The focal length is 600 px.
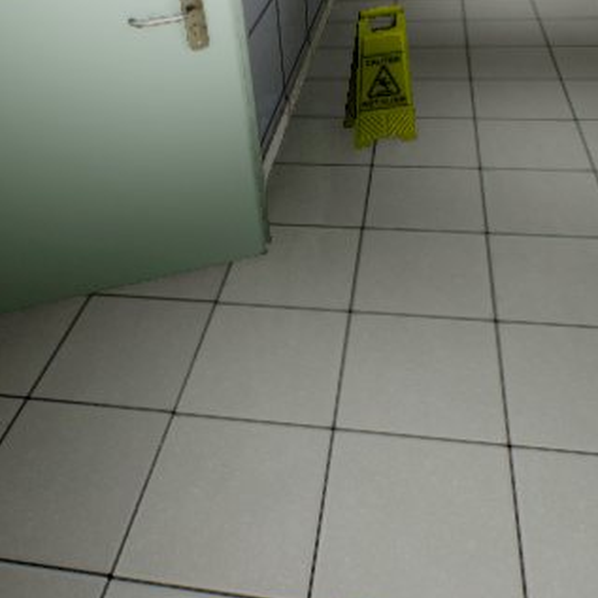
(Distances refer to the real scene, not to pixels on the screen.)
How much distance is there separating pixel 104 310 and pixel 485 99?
2.35m

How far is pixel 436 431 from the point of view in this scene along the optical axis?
1773mm

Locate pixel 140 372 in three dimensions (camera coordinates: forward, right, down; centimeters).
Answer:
(202, -53, 24)

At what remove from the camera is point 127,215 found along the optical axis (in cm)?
211

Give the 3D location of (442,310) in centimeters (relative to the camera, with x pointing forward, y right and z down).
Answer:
(213, 51, 4)

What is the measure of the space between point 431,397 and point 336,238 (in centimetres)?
86

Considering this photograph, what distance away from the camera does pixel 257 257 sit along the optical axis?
7.95 ft

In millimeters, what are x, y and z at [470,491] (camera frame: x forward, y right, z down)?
(1629, 460, 512)

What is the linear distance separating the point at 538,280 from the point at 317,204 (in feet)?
3.22

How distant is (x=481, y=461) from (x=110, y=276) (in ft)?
4.73

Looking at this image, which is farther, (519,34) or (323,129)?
(519,34)

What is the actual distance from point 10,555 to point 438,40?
3.78m

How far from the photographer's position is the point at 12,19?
1.62 m

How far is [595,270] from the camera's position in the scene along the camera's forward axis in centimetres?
223

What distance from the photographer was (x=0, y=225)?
6.58 feet

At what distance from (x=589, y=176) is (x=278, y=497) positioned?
6.61 feet

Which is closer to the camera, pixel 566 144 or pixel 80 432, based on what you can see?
pixel 80 432

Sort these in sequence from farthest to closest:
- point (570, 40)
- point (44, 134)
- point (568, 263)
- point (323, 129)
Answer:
point (570, 40), point (323, 129), point (568, 263), point (44, 134)

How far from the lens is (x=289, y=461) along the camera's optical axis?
5.69ft

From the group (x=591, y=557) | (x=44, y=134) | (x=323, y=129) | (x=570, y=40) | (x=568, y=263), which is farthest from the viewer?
(x=570, y=40)

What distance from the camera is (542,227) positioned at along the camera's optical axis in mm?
2438

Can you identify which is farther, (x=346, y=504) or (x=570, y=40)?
(x=570, y=40)

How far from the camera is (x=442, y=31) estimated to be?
4.10 m
